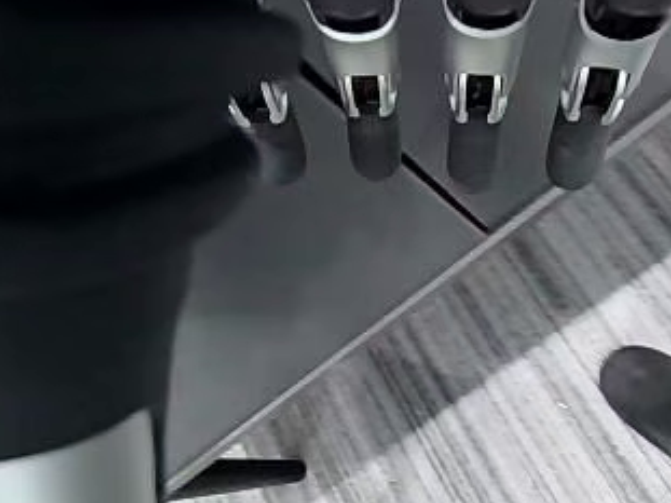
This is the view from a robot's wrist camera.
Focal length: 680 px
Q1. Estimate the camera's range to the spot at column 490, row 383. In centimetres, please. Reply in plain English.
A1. Maybe 58.7 cm.

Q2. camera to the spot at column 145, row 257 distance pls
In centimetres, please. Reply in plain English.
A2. The depth is 7.0 cm.

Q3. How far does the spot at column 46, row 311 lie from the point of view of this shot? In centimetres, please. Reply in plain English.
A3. Somewhere near 6.4 cm.

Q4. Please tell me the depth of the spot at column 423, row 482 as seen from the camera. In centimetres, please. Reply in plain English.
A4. 59.3 cm, roughly.

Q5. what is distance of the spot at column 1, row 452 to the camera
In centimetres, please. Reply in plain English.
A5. Roughly 6.5 cm.

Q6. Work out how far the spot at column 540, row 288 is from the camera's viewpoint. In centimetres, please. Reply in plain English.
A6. Roughly 59.1 cm.

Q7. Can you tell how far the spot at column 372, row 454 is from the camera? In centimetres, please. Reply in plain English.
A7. The camera is 62.6 cm from the spot at column 372, row 454.

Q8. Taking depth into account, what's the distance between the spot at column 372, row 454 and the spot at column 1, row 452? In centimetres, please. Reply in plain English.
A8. That's roughly 59.1 cm.

